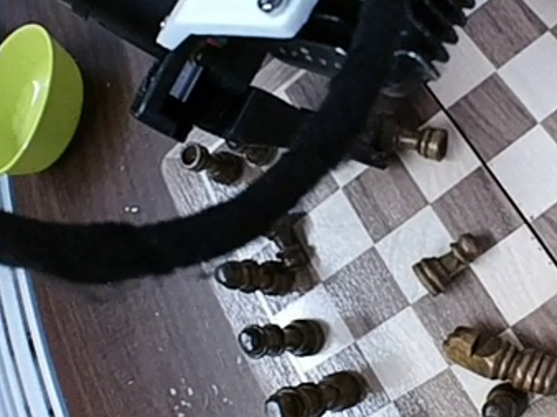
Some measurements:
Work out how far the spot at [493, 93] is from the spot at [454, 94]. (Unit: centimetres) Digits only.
1.8
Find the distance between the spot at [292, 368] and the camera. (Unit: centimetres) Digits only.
25.2
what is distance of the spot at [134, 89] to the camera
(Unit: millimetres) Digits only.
375
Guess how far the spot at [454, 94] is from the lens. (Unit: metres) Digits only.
0.229
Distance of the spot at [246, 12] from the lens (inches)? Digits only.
4.9
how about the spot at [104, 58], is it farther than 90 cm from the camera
no
